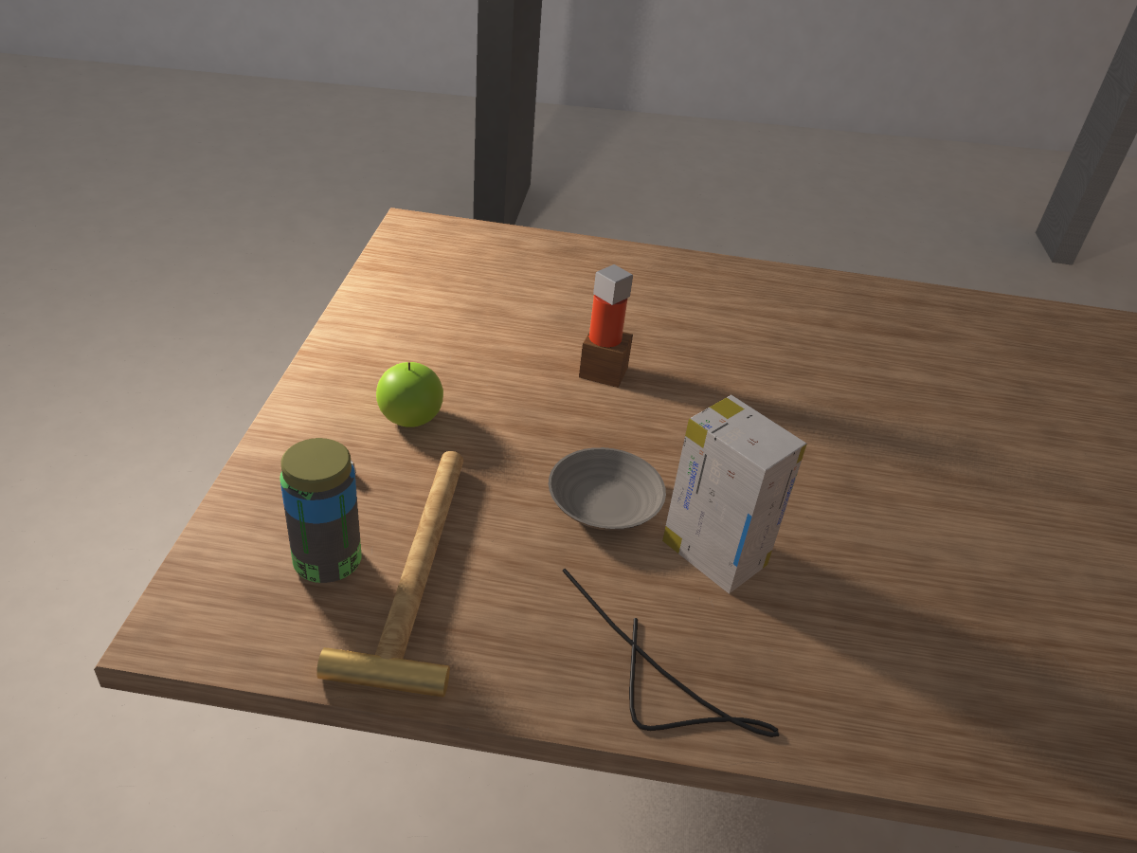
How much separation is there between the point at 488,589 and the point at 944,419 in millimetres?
647

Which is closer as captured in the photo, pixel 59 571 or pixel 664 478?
pixel 664 478

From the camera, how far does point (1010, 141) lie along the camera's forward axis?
410.7 cm

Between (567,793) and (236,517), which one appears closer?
(236,517)

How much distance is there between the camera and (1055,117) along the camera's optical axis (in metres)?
4.037

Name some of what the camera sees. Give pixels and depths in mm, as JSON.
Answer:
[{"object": "block", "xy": [613, 284], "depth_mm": 1088}, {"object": "bowl", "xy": [606, 488], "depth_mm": 1021}]

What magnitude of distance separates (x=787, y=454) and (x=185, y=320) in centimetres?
213.2

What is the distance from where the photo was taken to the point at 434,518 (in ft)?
3.061

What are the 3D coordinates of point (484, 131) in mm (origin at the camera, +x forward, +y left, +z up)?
(2706, 245, 864)

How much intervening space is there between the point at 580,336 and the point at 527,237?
11.18 inches

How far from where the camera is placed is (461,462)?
3.328ft

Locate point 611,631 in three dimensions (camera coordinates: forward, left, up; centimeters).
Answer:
(87.3, -4.1, -19.4)

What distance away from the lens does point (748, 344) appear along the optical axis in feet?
4.192

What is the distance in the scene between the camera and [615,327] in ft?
3.703

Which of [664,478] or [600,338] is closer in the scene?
[664,478]

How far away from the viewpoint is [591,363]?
1.163 m

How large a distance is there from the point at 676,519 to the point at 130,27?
393.7 cm

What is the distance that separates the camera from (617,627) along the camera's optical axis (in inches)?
34.33
